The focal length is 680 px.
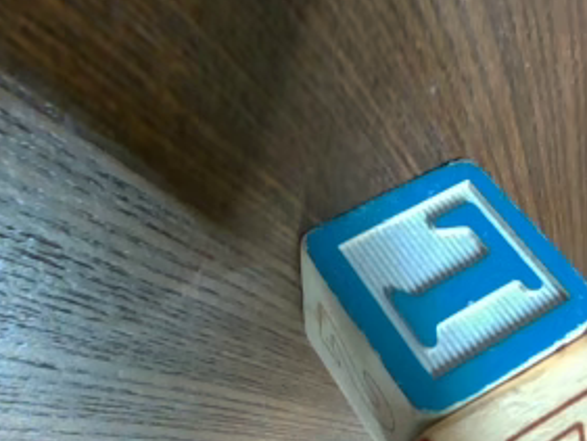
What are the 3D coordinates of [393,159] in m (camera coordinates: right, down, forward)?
(0.014, -0.008, 0.093)

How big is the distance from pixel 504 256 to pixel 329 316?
26 millimetres

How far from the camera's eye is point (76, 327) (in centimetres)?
8.4

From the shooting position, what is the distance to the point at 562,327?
0.272 feet

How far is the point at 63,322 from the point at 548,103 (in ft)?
0.25

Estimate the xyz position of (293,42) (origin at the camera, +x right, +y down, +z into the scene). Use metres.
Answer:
(0.000, -0.017, 0.067)

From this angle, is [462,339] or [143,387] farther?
[143,387]

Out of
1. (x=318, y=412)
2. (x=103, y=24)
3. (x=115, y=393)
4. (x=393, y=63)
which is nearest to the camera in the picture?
(x=103, y=24)

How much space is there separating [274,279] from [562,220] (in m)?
0.08

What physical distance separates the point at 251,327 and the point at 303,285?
0.01 meters

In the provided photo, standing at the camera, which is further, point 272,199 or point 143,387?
point 143,387

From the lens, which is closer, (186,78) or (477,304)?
(186,78)

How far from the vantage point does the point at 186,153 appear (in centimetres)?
7.1

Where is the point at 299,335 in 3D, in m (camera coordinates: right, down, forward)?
(0.001, 0.020, 0.120)

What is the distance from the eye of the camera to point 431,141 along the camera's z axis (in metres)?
0.09

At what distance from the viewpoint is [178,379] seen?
4.26 inches

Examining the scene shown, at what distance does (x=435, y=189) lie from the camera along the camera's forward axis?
0.315 ft

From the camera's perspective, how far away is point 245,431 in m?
0.14

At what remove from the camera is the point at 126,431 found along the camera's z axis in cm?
11.3

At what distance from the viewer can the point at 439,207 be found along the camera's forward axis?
9.4 centimetres

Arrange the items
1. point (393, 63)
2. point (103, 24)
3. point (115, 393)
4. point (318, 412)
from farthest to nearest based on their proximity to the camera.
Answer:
1. point (318, 412)
2. point (115, 393)
3. point (393, 63)
4. point (103, 24)
